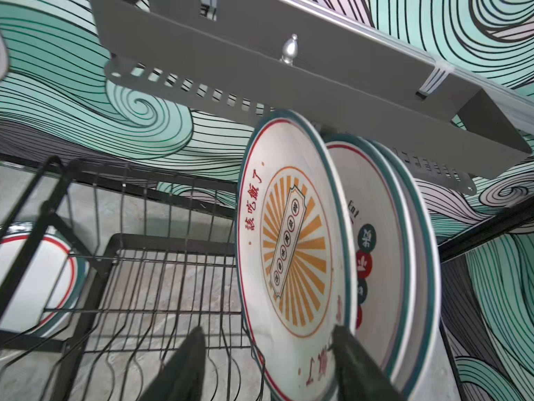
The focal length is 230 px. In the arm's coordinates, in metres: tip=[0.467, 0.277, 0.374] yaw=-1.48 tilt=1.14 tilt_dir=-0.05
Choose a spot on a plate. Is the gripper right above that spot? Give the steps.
Plate: pixel (297, 275)
Spot straight below the gripper: (201, 382)
Offset right in the image ≈ 0.043 m
Offset up in the image ≈ 0.053 m
Image right, in the arm's axes = (cos(yaw), sin(yaw)) = (cos(-1.48), sin(-1.48)) = (0.091, -0.996)
Image up, in the arm's axes = (-sin(yaw), cos(yaw)) = (0.996, 0.091)
Move = offset right × image right + offset up × image up = 0.043 × (0.091, -0.996) + 0.053 × (0.996, 0.091) = (0.057, -0.038) m
Goal = tip + move = (0.467, 0.277) + (0.057, -0.038) = (0.524, 0.239) m
Length of the move = √(0.057² + (-0.038)²) = 0.069 m
Lined up (within 0.02 m)? 0.069 ≥ 0.02, so no
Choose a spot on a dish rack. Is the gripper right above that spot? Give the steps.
Dish rack: pixel (160, 287)
Spot straight below the gripper: (201, 382)
Offset right in the image ≈ -0.092 m
Offset up in the image ≈ 0.128 m
Image right, in the arm's axes = (cos(yaw), sin(yaw)) = (cos(-1.48), sin(-1.48)) = (0.091, -0.996)
Image up, in the arm's axes = (-sin(yaw), cos(yaw)) = (0.996, 0.091)
Move = offset right × image right + offset up × image up = -0.092 × (0.091, -0.996) + 0.128 × (0.996, 0.091) = (0.119, 0.103) m
Goal = tip + move = (0.467, 0.277) + (0.119, 0.103) = (0.586, 0.380) m
Length of the move = √(0.119² + 0.103²) = 0.157 m
Lined up (within 0.02 m)? 0.157 ≥ 0.02, so no
